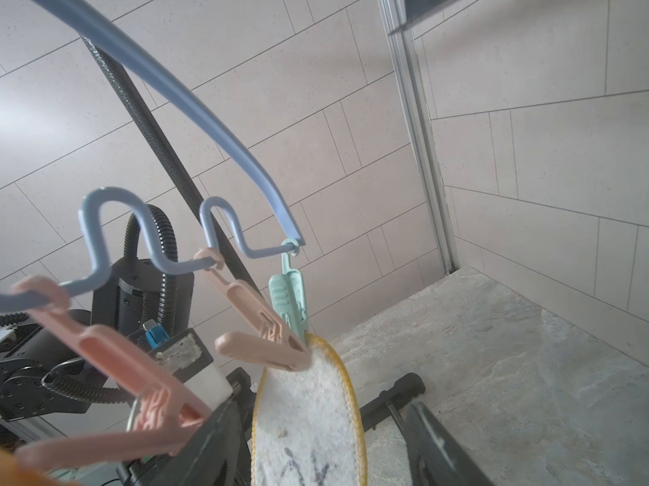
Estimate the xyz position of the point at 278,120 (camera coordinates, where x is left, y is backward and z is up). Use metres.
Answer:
(0.090, -0.543, 0.221)

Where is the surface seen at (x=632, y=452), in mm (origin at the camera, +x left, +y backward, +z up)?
(-348, -302, -220)

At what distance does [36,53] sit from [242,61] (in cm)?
31.9

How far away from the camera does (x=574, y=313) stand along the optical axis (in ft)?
1.42

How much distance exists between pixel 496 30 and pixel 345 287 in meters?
0.50

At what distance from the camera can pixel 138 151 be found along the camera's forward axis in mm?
510

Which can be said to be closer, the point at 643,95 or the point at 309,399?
the point at 309,399

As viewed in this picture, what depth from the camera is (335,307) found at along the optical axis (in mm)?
685

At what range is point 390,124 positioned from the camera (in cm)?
58.1

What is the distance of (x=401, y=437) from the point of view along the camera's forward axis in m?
0.41

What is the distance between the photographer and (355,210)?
0.62m

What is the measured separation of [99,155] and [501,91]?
0.67 m

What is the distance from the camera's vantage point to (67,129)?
1.563 feet

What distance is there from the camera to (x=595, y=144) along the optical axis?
0.32 m

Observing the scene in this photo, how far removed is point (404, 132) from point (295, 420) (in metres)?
0.57

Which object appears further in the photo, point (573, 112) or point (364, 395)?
point (364, 395)

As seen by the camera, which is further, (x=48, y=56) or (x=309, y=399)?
(x=48, y=56)

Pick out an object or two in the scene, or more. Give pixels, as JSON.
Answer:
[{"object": "peach clip", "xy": [263, 344]}, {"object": "mint clip", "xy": [290, 303]}]
